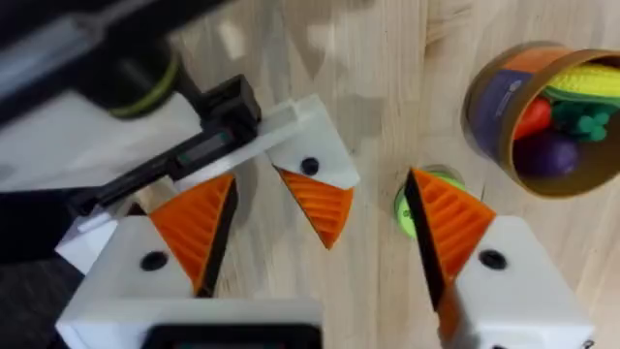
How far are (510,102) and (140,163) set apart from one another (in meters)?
0.30

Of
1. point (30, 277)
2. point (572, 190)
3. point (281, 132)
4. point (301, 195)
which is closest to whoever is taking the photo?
point (281, 132)

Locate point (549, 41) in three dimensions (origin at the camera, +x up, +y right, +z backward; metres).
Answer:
(0.134, 0.248, -0.372)

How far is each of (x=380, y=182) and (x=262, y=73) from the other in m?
0.18

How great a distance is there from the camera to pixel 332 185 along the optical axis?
20.8 centimetres

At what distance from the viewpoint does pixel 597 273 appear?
541 millimetres

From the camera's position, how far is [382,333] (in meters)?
0.54

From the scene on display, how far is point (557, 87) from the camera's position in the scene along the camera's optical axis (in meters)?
0.31

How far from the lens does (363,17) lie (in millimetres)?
338

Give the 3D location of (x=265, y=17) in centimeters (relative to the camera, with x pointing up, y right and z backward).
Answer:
(14.0, -4.5, -32.8)

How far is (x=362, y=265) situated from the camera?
47.3cm

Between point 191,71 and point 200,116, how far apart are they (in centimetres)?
19.2

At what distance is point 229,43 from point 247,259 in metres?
0.26

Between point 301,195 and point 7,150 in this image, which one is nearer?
point 7,150

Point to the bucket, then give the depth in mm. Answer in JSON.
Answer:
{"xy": [542, 116], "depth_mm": 333}

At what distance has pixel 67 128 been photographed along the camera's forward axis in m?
0.10

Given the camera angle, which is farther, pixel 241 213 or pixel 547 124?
pixel 241 213

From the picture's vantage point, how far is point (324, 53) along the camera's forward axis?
34.8 cm
